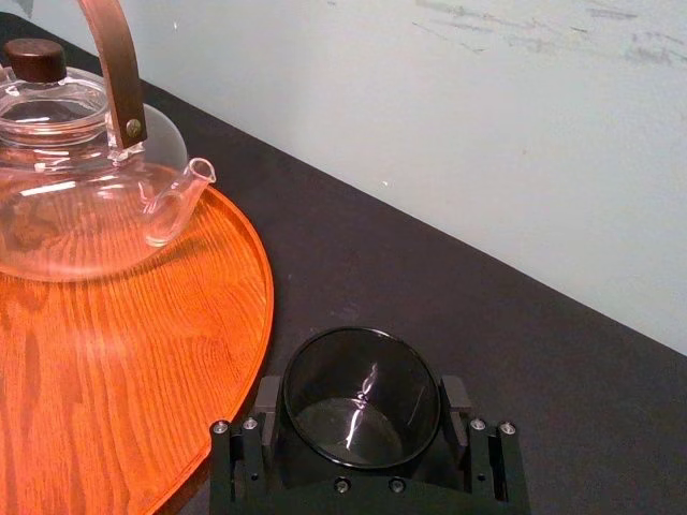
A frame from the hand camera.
Please tell me whether the spot at (107, 312) or the spot at (317, 337) is farther from the camera. Reply in plain English. The spot at (107, 312) is further away.
how far is the spot at (373, 386) from the spot at (244, 342) in real life
Use cm. Reply in plain English. Around 8.4 cm.
If you measured straight from the spot at (180, 481) to the spot at (104, 202) with a ruler, what would you get? Use cm. Reply in plain English. Looks like 15.6 cm.
